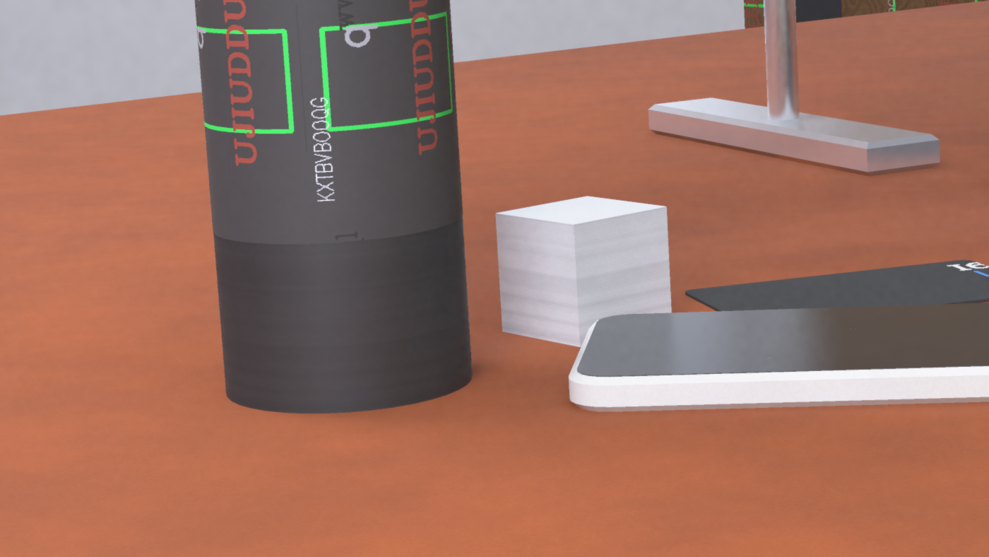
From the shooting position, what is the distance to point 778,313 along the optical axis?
64.8cm

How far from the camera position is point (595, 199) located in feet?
2.27

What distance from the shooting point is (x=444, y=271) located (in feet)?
2.02

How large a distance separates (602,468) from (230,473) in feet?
0.26

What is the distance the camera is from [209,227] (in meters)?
0.88

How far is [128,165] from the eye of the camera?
1047mm

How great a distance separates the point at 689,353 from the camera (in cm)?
60.9

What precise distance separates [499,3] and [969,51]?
78.97 inches

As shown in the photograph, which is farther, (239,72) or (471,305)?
(471,305)

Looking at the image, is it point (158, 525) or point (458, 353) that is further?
point (458, 353)

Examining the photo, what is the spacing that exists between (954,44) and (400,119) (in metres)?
0.76

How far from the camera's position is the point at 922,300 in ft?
2.27

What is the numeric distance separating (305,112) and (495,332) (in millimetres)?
114

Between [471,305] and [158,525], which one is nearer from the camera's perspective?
[158,525]

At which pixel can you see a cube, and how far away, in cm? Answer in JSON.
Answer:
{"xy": [581, 266], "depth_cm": 65.9}

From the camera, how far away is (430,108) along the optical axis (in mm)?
605

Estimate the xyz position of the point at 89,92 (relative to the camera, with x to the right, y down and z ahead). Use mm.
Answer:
(-531, -243, 3422)

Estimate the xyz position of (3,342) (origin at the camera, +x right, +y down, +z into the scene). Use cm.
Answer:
(-13.3, 1.7, 71.0)
